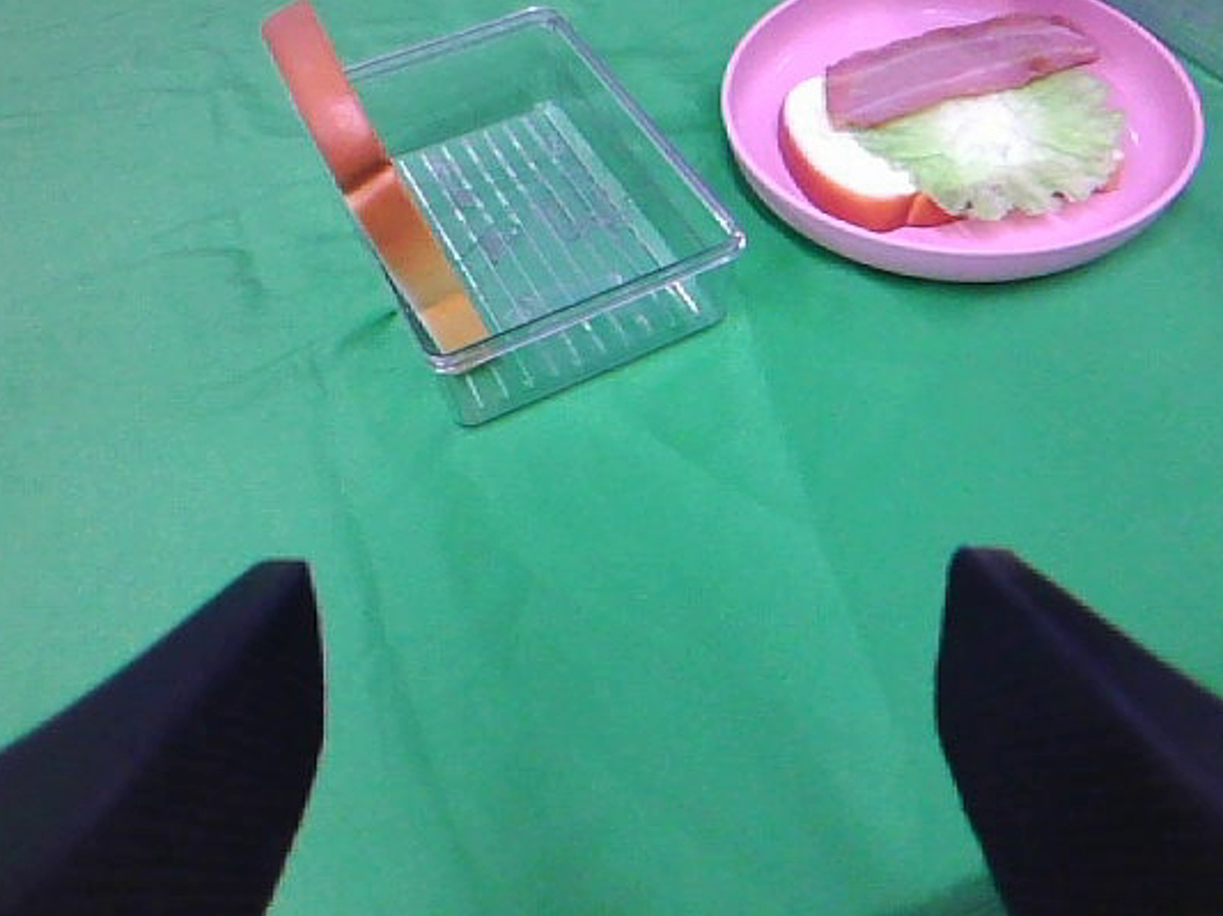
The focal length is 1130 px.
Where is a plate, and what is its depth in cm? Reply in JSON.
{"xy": [866, 8], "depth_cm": 58.3}
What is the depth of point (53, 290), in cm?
50.9
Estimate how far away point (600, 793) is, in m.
0.35
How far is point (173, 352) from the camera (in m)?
0.48
